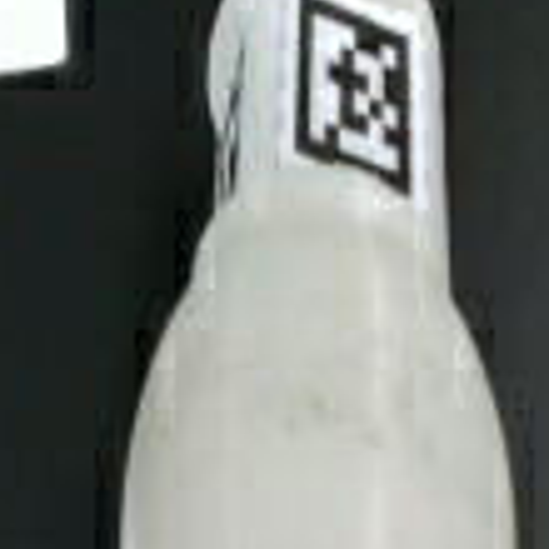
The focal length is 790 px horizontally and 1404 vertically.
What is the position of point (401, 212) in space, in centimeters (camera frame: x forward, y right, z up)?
(12.2, 2.0, 0.5)

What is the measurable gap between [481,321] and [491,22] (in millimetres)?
44

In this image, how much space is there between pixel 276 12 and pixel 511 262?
2.64 inches

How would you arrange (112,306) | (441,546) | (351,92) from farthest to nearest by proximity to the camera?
(112,306) > (351,92) > (441,546)

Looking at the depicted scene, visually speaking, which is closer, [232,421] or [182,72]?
[232,421]

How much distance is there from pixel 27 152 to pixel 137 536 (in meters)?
0.082

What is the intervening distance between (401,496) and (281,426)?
16 millimetres

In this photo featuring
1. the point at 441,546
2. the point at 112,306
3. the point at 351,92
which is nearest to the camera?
the point at 441,546

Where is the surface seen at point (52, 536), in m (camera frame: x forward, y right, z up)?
(0.152, -0.043, -0.029)

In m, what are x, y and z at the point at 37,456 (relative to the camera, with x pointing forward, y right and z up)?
(0.156, -0.047, -0.020)

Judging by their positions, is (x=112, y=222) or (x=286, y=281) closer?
(x=286, y=281)

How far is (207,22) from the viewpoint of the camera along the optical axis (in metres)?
0.183

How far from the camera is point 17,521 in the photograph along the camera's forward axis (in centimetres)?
15.2

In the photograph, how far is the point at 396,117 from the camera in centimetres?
13.0

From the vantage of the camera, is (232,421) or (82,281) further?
(82,281)

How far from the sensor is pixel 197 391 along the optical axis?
105mm

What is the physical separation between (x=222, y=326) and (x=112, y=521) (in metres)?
0.057

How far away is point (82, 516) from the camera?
0.502 feet

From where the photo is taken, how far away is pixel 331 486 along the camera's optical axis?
0.097 m

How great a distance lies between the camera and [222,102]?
0.497 feet

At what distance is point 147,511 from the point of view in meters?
0.106

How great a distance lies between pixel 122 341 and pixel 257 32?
0.051m

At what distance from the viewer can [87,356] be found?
161 millimetres
